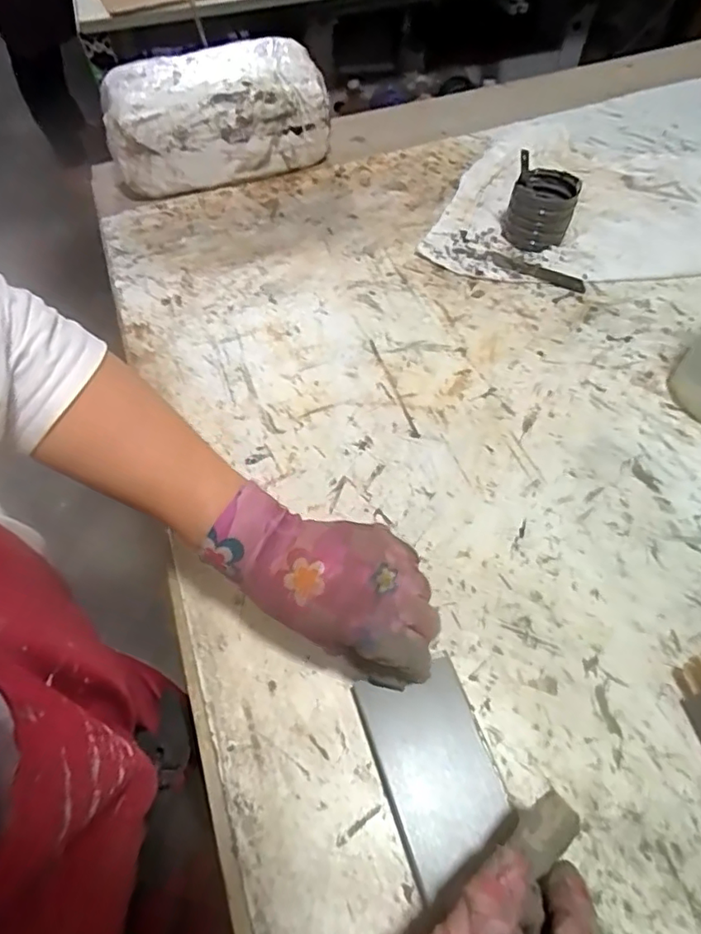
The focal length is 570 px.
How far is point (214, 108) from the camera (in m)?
0.615
